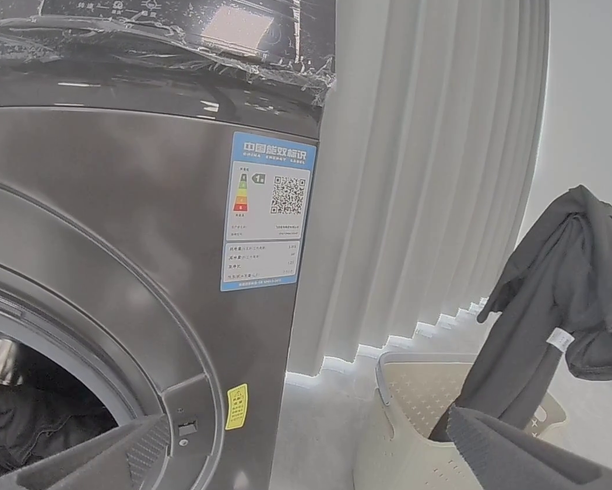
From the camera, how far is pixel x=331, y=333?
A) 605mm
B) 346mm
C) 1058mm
C)
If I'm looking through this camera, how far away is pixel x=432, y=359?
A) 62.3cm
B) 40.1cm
A)
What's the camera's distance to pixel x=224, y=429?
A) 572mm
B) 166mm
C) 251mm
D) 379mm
C)
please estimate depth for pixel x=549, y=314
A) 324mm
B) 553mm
A)
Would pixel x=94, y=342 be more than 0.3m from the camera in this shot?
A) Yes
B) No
B)
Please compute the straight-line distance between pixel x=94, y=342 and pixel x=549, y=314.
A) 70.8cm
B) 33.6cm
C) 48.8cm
C)
